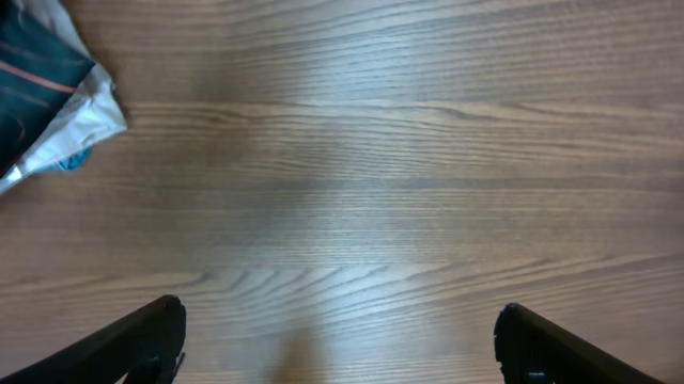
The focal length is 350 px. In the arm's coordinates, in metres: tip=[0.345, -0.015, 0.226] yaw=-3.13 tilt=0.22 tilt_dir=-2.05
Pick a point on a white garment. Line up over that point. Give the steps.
White garment: at (89, 121)
Where the gripper would land: (316, 164)
Offset right in the image ≈ -0.170 m
Offset up in the image ≈ 0.040 m
Image right, in the arm's axes = (cos(yaw), sin(yaw)) = (cos(-3.13), sin(-3.13)) = (-1.000, -0.012)
Image up, in the arm's axes = (-sin(yaw), cos(yaw)) = (0.012, -1.000)
Move = offset right · image right + offset up · image up = -0.170 · (-1.000, -0.012) + 0.040 · (0.012, -1.000) = (0.170, -0.038) m
New position = tip + move = (0.345, -0.015) + (0.170, -0.038) = (0.515, -0.053) m
Distance to move = √(0.170² + (-0.038)²) = 0.174 m
Already lined up (within 0.02 m)? 0.174 ≥ 0.02, so no
